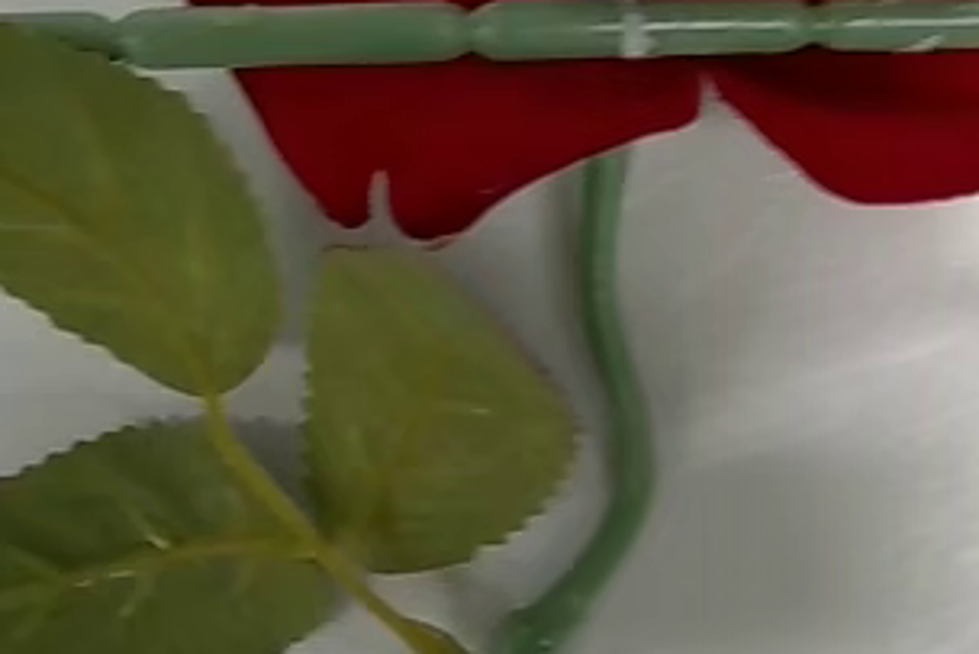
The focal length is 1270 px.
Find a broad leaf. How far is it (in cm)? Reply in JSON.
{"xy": [417, 423], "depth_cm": 14.4}
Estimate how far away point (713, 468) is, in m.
0.156
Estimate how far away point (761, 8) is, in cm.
12.3
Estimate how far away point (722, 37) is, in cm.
12.4
